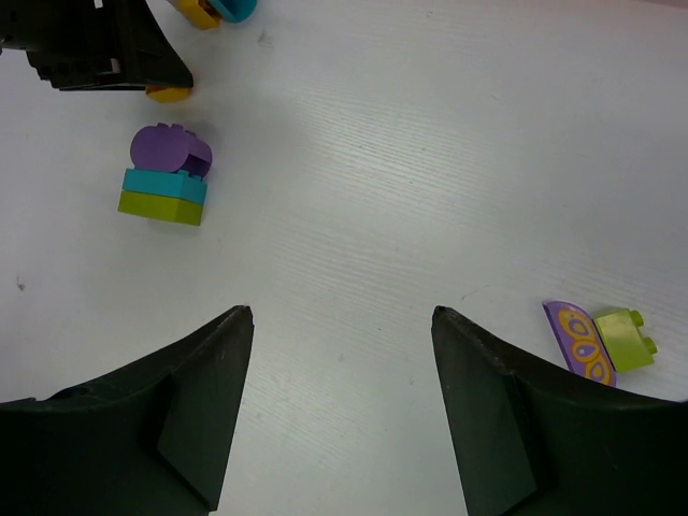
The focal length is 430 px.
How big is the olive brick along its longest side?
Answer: 3.2 cm
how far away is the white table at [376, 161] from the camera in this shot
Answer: 31.8 cm
